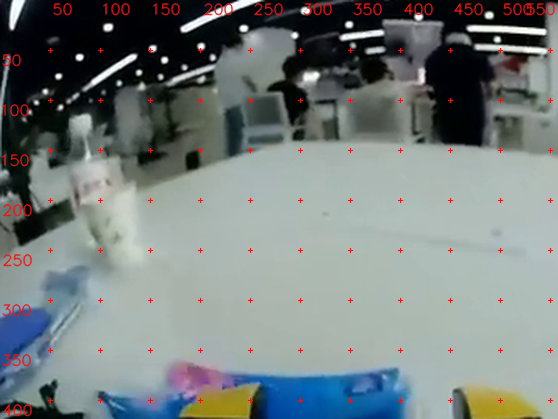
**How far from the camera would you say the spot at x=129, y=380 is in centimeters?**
18.2

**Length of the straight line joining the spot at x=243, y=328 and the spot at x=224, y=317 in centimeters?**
2.3

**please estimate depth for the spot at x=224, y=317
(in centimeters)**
23.5

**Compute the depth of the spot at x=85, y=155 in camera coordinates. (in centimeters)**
37.8

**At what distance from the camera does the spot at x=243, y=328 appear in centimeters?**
21.8

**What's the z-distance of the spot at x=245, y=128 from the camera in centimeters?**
302.0

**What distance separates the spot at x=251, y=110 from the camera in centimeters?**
291.4

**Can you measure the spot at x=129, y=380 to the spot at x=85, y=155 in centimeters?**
30.1

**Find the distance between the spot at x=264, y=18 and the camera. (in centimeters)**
496.4

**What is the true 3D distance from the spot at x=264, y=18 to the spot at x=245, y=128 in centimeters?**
308.6

